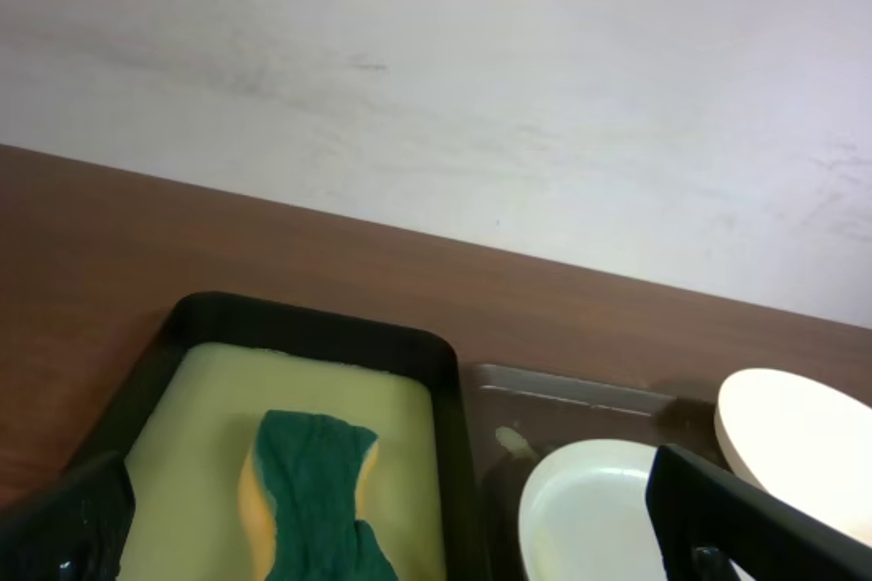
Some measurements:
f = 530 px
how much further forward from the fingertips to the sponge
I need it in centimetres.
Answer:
13.2 cm.
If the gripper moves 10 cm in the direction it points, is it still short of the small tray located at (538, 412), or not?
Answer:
Yes.
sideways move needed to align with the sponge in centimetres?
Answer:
Left by 4.1 cm.
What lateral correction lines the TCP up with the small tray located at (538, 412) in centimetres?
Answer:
Right by 10.8 cm.
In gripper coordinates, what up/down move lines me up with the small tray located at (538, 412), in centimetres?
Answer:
Down by 18.0 cm.
